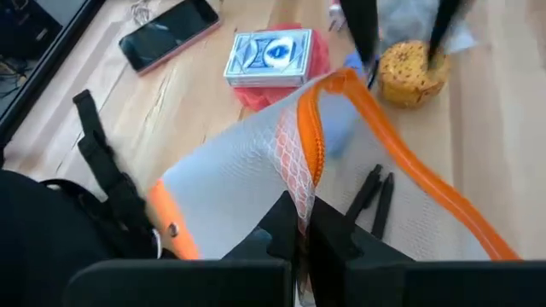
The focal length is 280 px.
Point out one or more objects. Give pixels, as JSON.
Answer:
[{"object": "white mesh pouch", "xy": [246, 170]}]

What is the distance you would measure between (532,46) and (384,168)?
8.12 inches

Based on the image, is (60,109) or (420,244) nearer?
(420,244)

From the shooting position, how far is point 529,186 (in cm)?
22.6

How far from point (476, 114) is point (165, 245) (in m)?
0.328

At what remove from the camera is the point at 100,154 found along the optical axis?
332mm

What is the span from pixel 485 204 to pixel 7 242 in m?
0.403

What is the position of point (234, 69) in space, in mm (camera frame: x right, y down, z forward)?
(-45, -95, 304)

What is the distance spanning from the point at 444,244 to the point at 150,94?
38.4 centimetres

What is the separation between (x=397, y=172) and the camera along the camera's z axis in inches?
10.07

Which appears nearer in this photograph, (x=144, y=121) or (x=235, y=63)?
(x=235, y=63)

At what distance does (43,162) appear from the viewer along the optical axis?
372 millimetres

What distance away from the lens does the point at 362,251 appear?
6.1 centimetres

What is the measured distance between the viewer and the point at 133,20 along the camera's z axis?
1.562 ft

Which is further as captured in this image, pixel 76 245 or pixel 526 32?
pixel 526 32

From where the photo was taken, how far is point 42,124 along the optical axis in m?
0.409

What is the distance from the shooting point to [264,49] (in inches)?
12.09

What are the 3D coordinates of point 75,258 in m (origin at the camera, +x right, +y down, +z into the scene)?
(-0.171, 0.088, 0.233)
